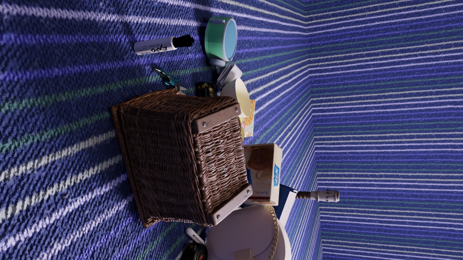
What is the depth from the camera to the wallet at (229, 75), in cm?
102.1
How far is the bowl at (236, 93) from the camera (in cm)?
98.2
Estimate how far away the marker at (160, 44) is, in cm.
63.6
